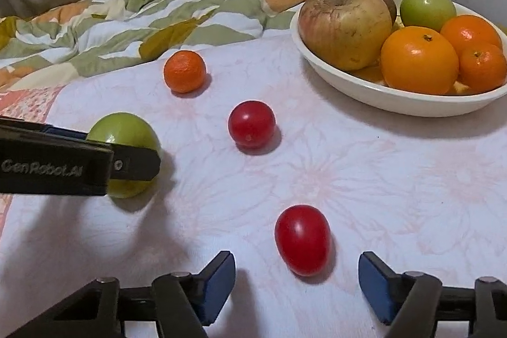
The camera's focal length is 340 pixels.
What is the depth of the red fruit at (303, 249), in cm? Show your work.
Physical size ≈ 3.4 cm
Endpoints: (303, 205), (303, 276)
Size in pixels = 276 − 205 = 71 px
Depth = focal length × physical size / size in pixels = 340 × 3.4 / 71 = 16.3 cm
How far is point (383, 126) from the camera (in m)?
0.23
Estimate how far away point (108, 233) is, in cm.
18.8
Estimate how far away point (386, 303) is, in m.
0.10
